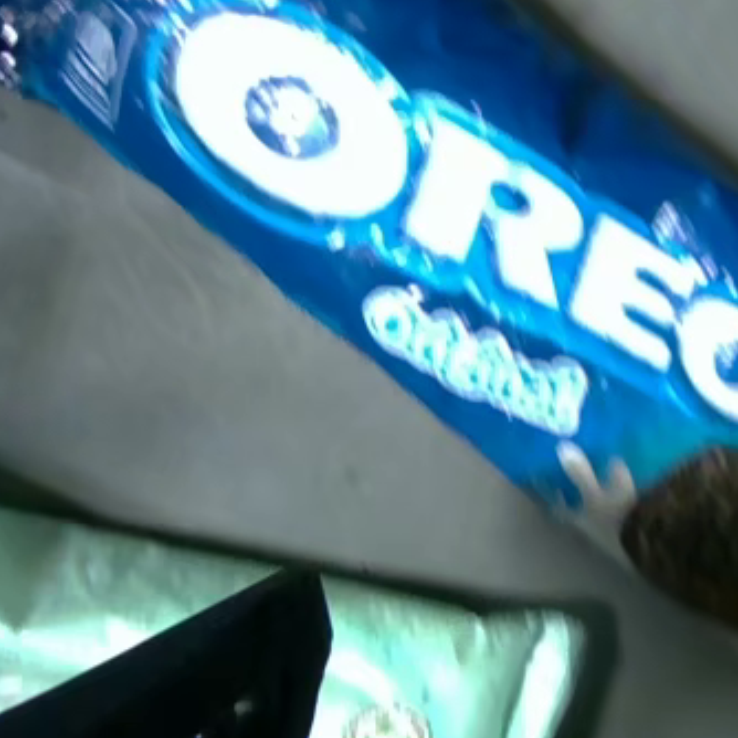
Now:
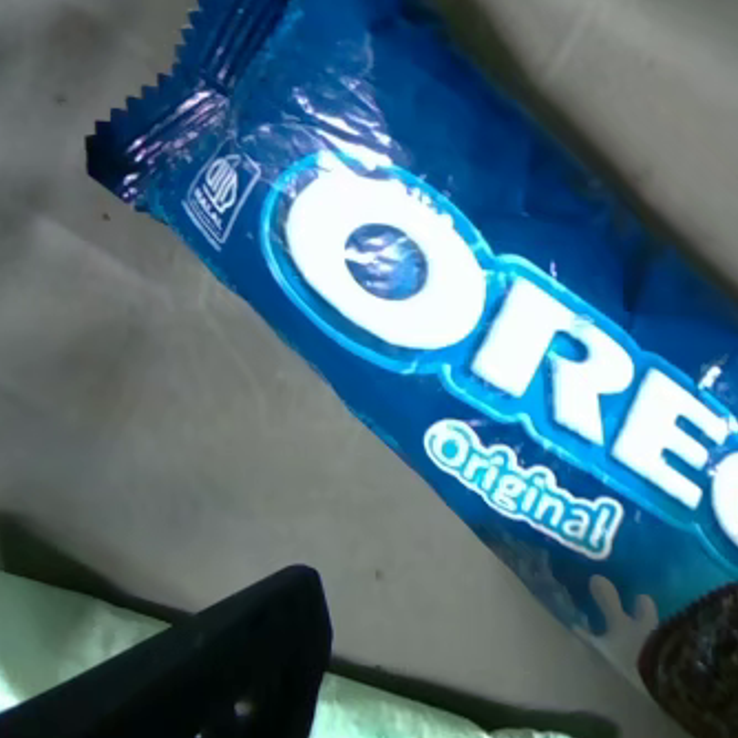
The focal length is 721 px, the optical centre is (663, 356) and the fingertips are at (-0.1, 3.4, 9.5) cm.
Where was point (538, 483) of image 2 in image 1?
[493, 357]
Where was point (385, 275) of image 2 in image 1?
[293, 133]
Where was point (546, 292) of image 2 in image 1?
[475, 138]
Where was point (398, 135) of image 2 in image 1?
out of view
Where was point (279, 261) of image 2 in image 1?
[174, 128]
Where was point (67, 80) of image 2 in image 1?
out of view
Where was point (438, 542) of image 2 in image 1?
[403, 434]
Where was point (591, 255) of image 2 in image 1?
[518, 91]
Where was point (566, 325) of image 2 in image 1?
[502, 175]
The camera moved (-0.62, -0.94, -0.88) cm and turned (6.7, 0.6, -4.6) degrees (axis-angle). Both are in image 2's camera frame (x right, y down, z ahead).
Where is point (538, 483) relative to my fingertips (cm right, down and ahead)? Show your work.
Match in image 1: (493, 357)
Lens distortion: small
With the camera's turn undone = (493, 357) rotated by (-6.7, -0.6, 4.6) degrees = (481, 428)
Shift in x = 481 - 538 = -57 px
Pixels from centre = 481 - 663 = -182 px
Depth = (focal length * move right - pixels from centre * move ahead) / shift = (721 * (-0.62) - (-182) * (-0.88)) / (-57) = (-447.02 - 160.16) / (-57) = -607.18 / (-57) = 10.7 cm
Right of the camera = (x - centre x) * depth / focal length = (538 - 663) * 10.7 / 721 = -1.9 cm
Down from the camera = (y - centre y) * depth / focal length = (483 - 356) * 10.7 / 721 = 1.9 cm
Offset = (right, down, depth) - fingertips = (-1.9, 1.9, 10.7) - (-0.1, 3.4, 9.5) = (-1.8, -1.5, 1.2) cm
Between the fingers? no
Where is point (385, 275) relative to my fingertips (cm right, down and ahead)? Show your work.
Match in image 1: (293, 133)
Lens distortion: small
With the camera's turn undone = (293, 133) rotated by (-6.7, -0.6, 4.6) degrees = (310, 193)
Shift in y = 193 - 275 = -82 px
Pixels from centre = 193 - 356 = -163 px
Depth = (focal length * move down - pixels from centre * move ahead) / shift = (721 * (-0.94) - (-163) * (-0.88)) / (-82) = (-677.74 - 143.44) / (-82) = -821.18 / (-82) = 10.0 cm
Right of the camera = (x - centre x) * depth / focal length = (385 - 663) * 10.0 / 721 = -3.9 cm
Down from the camera = (y - centre y) * depth / focal length = (275 - 356) * 10.0 / 721 = -1.1 cm
Offset = (right, down, depth) - fingertips = (-3.9, -1.1, 10.0) - (-0.1, 3.4, 9.5) = (-3.8, -4.5, 0.5) cm
Between the fingers? no
